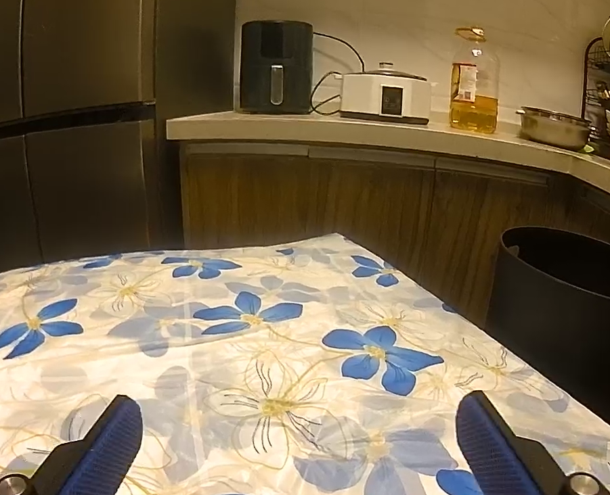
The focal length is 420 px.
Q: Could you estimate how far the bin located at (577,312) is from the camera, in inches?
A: 12.7
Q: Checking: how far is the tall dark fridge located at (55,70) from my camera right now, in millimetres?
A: 800
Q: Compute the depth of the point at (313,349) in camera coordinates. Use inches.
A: 13.3
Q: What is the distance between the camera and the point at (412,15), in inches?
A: 50.6
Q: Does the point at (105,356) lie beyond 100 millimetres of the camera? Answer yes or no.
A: yes
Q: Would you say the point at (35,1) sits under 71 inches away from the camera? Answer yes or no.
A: yes
